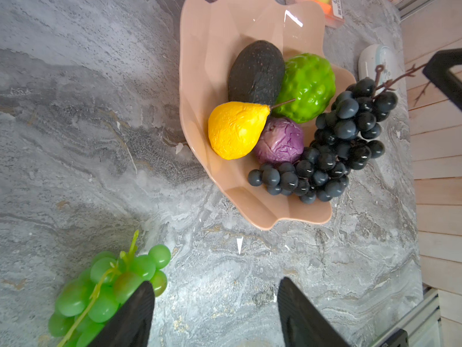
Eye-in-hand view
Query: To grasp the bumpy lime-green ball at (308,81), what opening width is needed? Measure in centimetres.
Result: 5.8 centimetres.
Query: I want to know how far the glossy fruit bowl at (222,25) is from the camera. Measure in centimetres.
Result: 20.0 centimetres.
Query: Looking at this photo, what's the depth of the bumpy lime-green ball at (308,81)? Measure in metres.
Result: 0.206 metres.
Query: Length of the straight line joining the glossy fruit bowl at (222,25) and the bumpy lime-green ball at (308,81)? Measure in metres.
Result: 0.105 metres.
